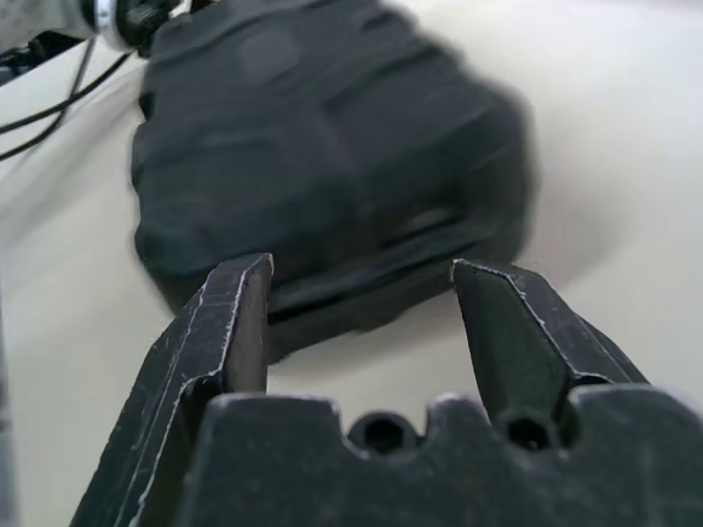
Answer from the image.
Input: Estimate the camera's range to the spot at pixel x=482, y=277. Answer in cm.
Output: 9.3
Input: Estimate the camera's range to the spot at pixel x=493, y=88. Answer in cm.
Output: 16.1
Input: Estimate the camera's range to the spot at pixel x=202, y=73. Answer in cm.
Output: 22.9
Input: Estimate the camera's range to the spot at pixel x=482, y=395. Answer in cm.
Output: 9.2
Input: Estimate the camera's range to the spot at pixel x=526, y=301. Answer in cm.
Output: 7.6
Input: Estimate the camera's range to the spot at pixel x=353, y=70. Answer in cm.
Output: 19.0
